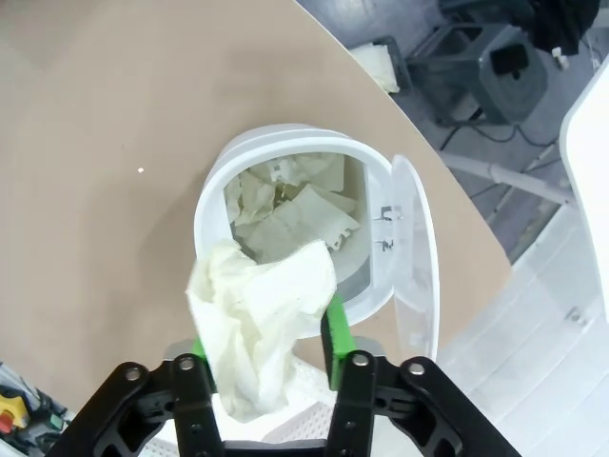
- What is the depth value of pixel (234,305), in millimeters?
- Around 122 mm.
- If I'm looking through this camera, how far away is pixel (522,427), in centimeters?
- Maybe 98.1 cm.
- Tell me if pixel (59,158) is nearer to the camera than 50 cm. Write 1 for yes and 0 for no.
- 1
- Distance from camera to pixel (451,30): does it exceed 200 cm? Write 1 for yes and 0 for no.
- 0
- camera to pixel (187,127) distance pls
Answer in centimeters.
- Depth: 29.2 cm.
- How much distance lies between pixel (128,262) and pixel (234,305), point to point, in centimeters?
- My estimate is 26.0 cm.
